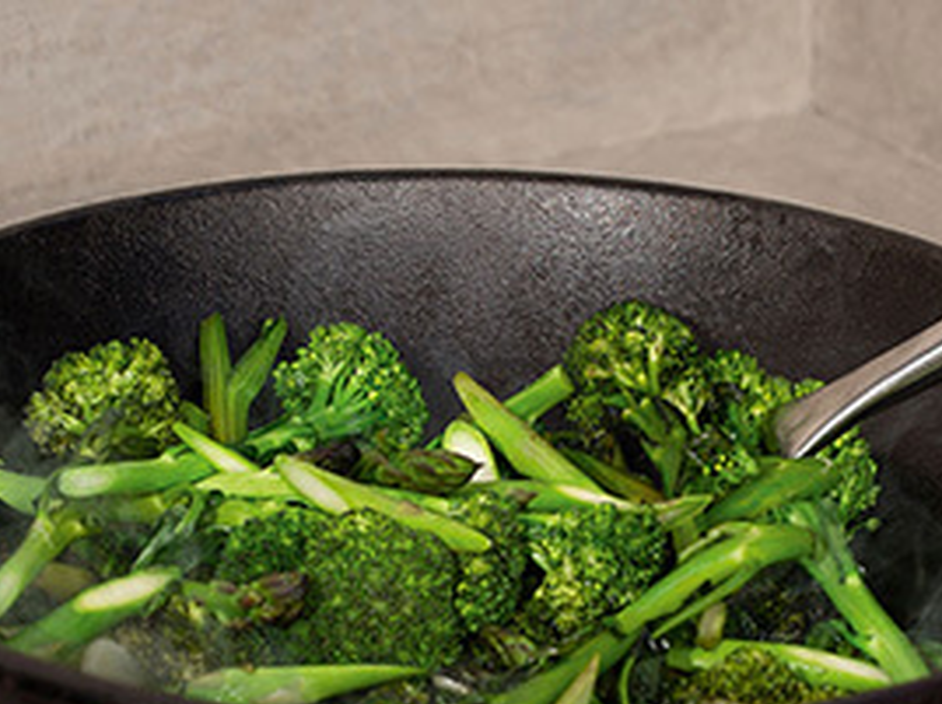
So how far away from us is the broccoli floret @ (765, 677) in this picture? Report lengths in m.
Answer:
Estimated at 0.918 meters.
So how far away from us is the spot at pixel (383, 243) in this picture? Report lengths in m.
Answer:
Estimated at 1.051 meters.
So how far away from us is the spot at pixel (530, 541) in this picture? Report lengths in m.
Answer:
Estimated at 0.955 meters.
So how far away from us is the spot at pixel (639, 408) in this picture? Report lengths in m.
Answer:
Estimated at 1.015 meters.
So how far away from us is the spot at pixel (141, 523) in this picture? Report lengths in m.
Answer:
Estimated at 0.990 meters.
